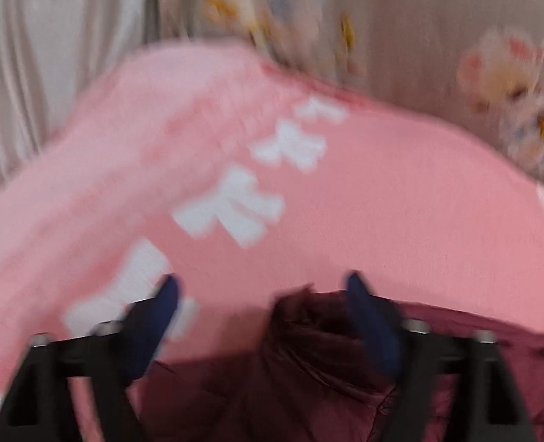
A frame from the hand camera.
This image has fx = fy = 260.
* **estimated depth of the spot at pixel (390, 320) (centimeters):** 8
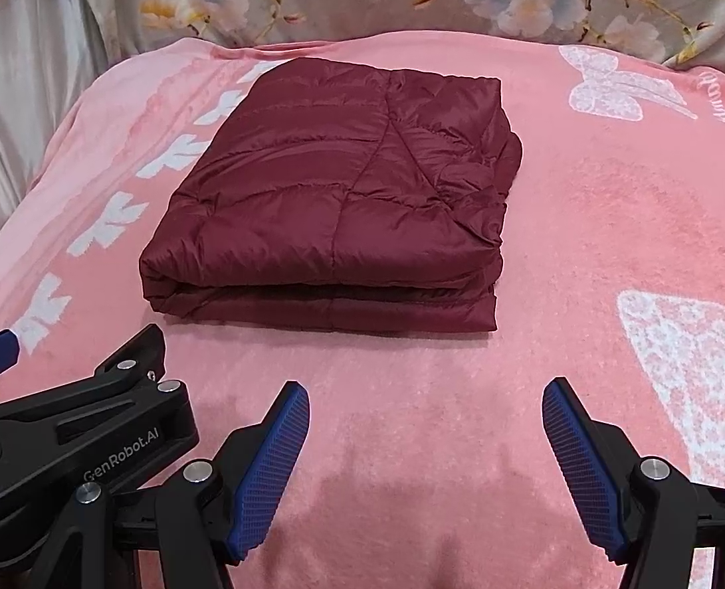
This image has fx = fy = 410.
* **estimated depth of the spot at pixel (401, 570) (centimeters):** 16
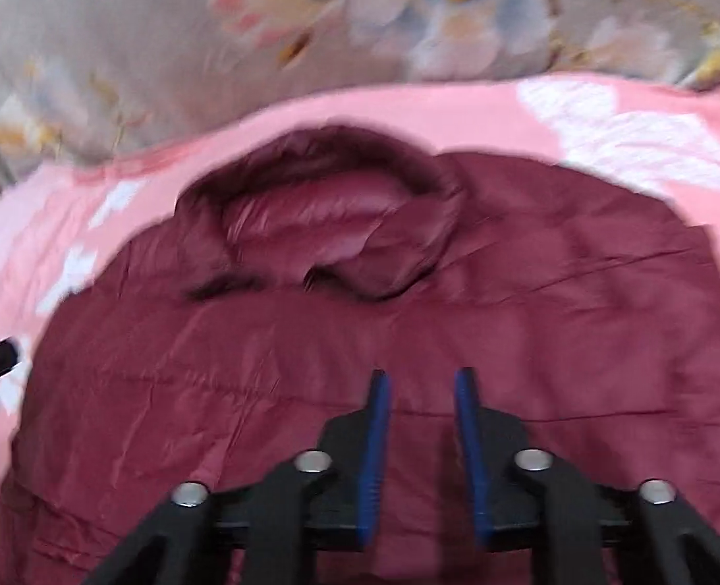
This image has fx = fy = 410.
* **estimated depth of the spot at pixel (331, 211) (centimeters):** 30
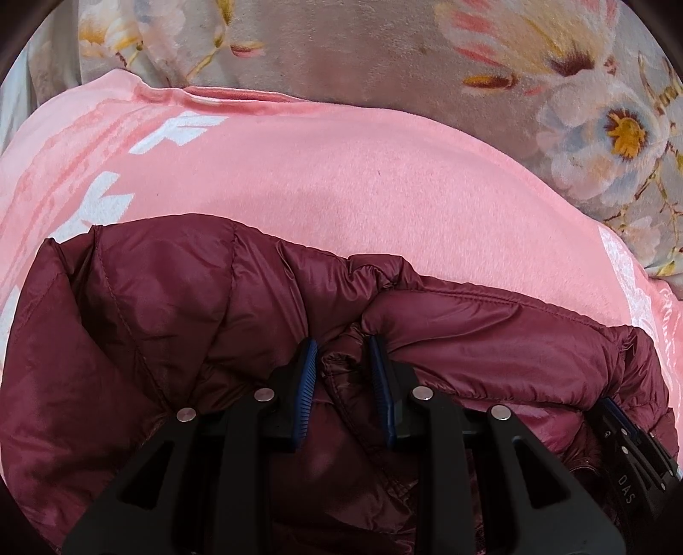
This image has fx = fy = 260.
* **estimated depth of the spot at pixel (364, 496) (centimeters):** 7
